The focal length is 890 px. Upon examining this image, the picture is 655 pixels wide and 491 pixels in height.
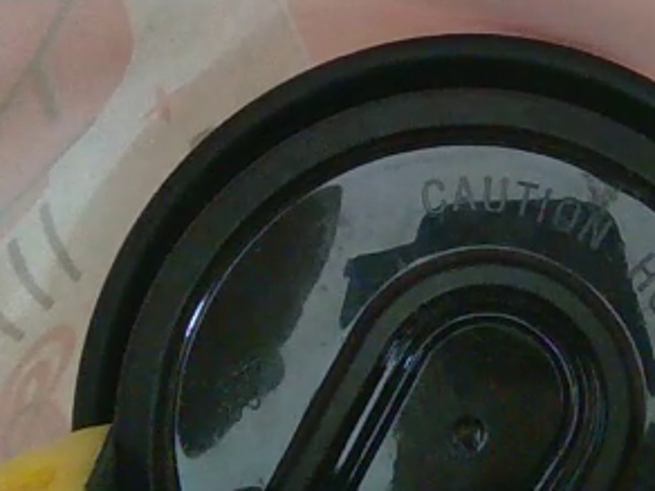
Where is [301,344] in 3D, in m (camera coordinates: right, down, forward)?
(-0.002, 0.010, 0.093)

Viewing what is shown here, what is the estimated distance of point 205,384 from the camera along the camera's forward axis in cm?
9.2

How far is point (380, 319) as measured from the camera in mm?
91

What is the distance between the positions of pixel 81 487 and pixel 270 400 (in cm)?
1.9

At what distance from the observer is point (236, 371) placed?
0.093 metres

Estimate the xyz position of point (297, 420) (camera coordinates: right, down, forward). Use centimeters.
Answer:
(-0.3, 1.7, 9.2)

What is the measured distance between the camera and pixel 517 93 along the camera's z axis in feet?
0.309

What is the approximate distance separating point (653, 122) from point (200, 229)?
0.051 meters

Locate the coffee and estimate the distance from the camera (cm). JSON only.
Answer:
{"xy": [467, 357], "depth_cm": 9.0}

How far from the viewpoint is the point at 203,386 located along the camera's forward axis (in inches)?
3.63

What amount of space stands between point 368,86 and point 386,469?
4.1 centimetres

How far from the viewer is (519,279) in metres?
0.090

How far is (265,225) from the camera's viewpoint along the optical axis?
94 mm

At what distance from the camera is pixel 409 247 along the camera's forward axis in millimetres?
93

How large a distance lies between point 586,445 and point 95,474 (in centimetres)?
4.7
